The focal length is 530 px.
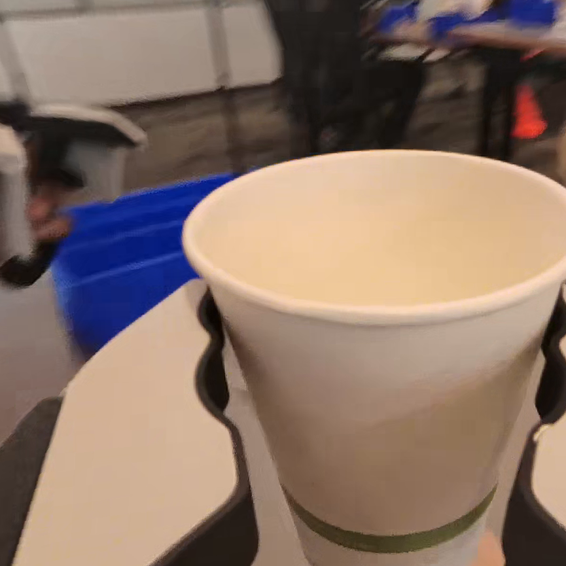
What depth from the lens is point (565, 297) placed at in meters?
0.106

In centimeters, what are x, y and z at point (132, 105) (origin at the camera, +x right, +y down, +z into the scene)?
(-126.0, -156.8, 524.4)

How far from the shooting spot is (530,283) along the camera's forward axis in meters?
0.086

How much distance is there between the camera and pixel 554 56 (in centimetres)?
200.8

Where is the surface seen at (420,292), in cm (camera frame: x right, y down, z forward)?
(4.2, 0.3, 15.3)

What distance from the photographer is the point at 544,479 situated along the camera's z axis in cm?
6.7

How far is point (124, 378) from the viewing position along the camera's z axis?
0.098 m

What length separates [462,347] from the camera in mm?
87

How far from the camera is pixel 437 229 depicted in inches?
5.80

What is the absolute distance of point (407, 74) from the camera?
2.714 m

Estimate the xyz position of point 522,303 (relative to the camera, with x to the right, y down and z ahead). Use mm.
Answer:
(42, 4, 86)

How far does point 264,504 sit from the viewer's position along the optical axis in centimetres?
42.1

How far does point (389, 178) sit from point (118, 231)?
2.195 feet
